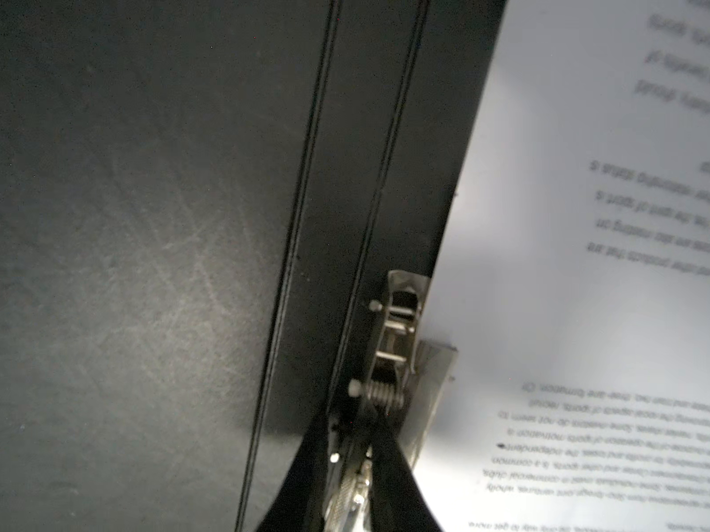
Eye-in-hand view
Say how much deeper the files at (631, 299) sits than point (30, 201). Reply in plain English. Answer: I'd say 21 mm.
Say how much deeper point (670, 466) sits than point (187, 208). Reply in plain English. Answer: I'd say 39 mm.
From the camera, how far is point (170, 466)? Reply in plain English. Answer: It's about 96 mm away.
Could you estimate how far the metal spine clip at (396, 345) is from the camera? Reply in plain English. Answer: 87 mm or so.
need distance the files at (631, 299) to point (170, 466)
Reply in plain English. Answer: Somewhere around 152 mm.
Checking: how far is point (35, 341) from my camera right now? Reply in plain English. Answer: Roughly 81 mm.
